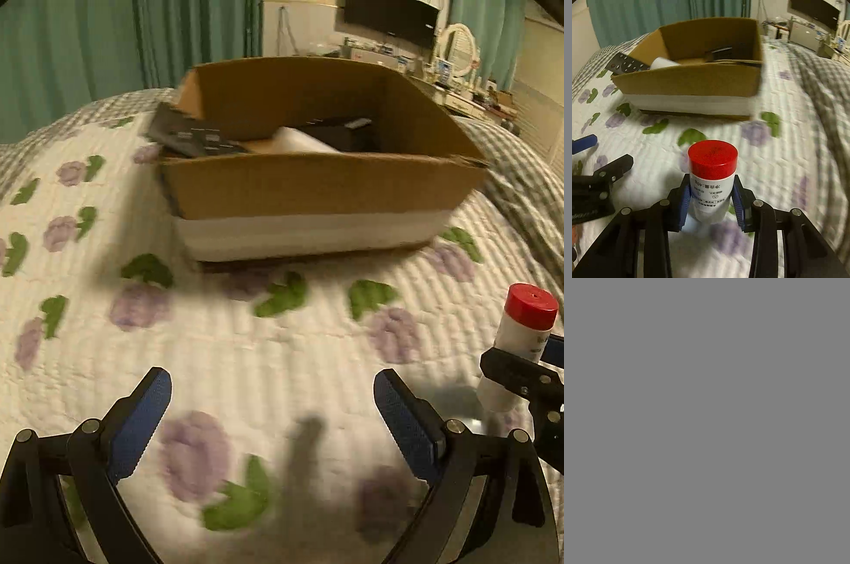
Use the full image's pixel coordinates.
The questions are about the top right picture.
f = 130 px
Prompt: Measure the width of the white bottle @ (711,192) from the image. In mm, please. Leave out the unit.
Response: 32

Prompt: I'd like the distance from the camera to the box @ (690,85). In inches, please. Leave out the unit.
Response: 5.5

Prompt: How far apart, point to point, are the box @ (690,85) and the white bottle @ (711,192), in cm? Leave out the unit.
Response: 11.5

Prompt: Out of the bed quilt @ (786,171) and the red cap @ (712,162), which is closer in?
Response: red cap

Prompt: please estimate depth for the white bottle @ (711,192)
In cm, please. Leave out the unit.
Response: 8.9

